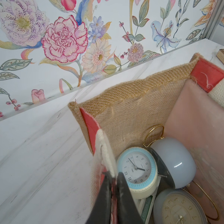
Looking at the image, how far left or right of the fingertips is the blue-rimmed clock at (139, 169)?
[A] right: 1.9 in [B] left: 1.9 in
A
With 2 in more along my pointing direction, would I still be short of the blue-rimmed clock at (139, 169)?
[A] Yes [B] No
A
